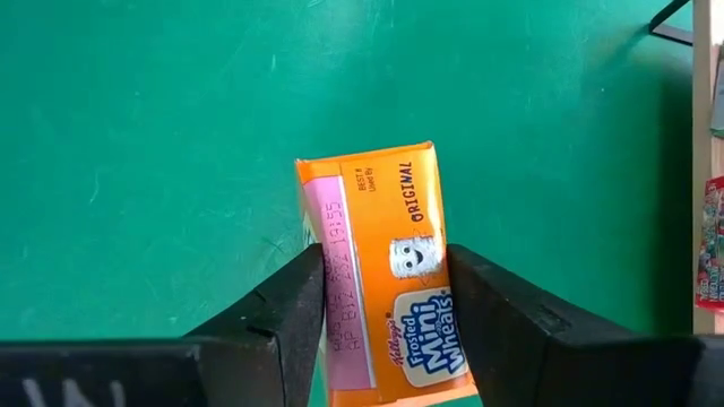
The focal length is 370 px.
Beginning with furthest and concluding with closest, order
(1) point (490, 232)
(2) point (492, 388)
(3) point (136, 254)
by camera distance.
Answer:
(1) point (490, 232) > (3) point (136, 254) > (2) point (492, 388)

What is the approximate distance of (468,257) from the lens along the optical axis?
9.4 centimetres

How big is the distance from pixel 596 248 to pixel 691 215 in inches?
3.05

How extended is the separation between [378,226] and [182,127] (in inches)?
7.13

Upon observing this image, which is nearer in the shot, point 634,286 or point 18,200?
point 18,200

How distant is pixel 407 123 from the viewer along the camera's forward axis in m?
0.245

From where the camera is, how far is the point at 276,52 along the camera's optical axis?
9.79 inches

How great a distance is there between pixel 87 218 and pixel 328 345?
18.8cm

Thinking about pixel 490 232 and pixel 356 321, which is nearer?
pixel 356 321

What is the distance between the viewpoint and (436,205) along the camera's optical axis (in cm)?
10.3

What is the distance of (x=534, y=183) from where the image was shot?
0.243 metres

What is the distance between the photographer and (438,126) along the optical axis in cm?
24.7

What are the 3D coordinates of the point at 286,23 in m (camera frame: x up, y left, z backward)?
(0.125, 0.051, -0.255)

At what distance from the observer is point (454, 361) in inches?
3.70

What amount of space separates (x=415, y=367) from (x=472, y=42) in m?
0.245

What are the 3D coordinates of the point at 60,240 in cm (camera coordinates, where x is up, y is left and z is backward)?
(-2.1, 16.8, -20.5)

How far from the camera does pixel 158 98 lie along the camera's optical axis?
0.232m
